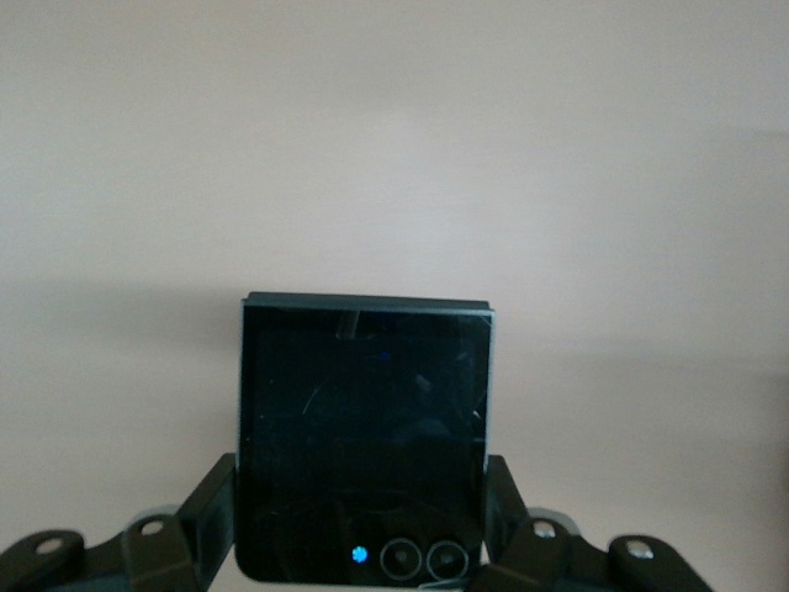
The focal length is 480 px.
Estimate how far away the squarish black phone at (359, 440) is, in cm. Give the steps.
Real size ≈ 6.9 cm
Endpoints: (239, 436), (484, 445)
Size in the image = √((484 − 239)² + (445 − 436)²) = 245 px
Distance from the camera = focal length × real size / size in the image = 480 × 6.9 / 245 = 13.5 cm
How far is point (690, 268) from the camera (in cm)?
29.1
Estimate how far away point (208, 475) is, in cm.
13.6
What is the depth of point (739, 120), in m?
0.288
